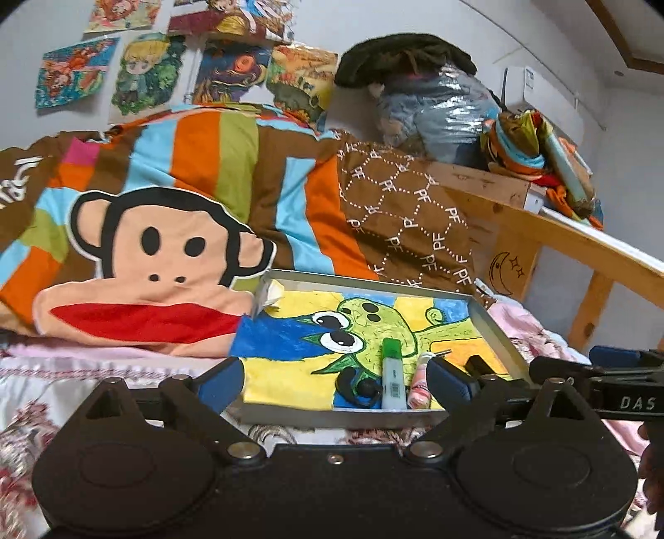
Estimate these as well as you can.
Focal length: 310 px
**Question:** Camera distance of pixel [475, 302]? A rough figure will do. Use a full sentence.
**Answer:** In camera coordinates, pixel [475, 302] has a depth of 503 millimeters.

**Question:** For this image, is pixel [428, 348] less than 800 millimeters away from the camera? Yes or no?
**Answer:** yes

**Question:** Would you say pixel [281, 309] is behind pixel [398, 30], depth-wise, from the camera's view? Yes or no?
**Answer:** no

